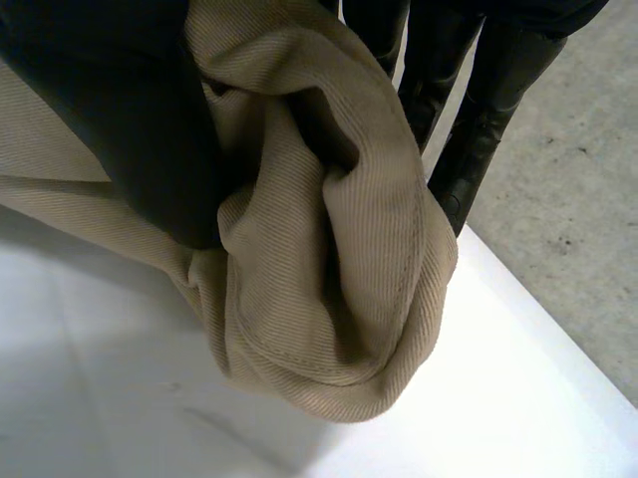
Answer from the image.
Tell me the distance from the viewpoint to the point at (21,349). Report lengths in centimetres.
9.4 cm
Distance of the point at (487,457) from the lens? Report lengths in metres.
0.184 m
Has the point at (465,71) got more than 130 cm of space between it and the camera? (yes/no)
no
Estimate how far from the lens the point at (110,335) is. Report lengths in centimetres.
11.0 cm
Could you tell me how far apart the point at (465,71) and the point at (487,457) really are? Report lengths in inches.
21.4 in
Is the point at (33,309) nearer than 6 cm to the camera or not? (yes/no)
no
